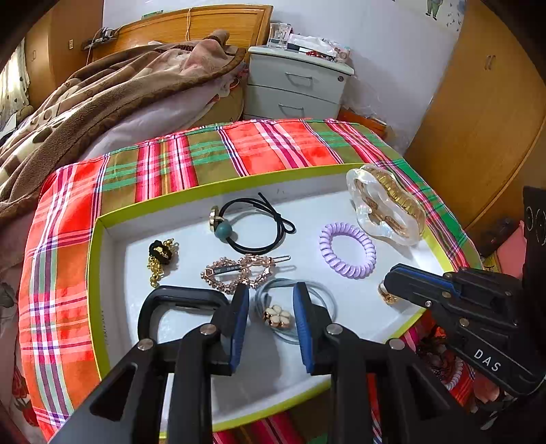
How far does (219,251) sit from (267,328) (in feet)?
0.216

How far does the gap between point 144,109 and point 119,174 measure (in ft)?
0.908

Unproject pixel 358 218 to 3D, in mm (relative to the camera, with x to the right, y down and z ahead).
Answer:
(87, -17, 193)

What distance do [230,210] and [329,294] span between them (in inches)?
4.10

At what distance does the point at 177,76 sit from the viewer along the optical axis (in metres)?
0.407

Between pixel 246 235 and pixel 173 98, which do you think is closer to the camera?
pixel 246 235

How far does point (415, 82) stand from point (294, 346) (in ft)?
4.711

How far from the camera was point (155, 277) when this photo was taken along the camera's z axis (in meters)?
0.133

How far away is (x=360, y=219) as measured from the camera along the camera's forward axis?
0.628 ft

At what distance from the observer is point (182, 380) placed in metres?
0.051

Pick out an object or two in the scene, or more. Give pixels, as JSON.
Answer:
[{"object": "lilac spiral hair tie", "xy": [347, 250]}, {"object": "grey flower hair tie", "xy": [278, 316]}]

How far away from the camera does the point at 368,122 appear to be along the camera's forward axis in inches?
35.46

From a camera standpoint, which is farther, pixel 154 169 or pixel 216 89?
pixel 216 89

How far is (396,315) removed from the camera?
144 millimetres

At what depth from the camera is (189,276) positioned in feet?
0.458

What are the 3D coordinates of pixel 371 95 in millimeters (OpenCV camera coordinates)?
(553, -755, 856)

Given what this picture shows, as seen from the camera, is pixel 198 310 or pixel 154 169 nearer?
pixel 198 310

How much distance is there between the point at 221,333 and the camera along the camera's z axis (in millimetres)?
77
